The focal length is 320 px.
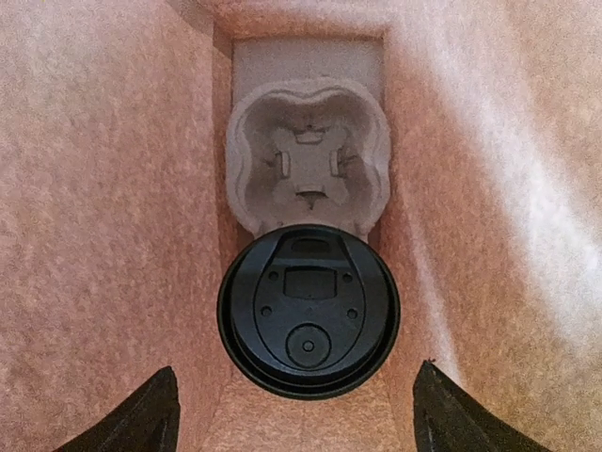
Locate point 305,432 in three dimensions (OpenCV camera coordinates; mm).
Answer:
(7, 127, 170)

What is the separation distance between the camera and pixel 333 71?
22.3 centimetres

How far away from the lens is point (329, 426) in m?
0.17

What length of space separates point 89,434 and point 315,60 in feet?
0.81

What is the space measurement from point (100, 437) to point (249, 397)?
0.513ft

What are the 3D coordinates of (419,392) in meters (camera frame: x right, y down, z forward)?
(0.040, 0.054, 0.089)

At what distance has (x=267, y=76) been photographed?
227 mm

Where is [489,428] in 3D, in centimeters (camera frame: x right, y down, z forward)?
(4.5, 4.7, 5.4)

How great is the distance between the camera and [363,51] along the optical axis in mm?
218

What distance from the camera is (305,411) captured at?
18.5 centimetres

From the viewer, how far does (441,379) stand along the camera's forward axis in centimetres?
7.9

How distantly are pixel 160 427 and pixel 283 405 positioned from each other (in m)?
0.13

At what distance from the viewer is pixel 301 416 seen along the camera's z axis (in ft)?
0.59

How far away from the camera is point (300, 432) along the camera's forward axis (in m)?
0.17

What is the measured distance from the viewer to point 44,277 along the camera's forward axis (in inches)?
2.99
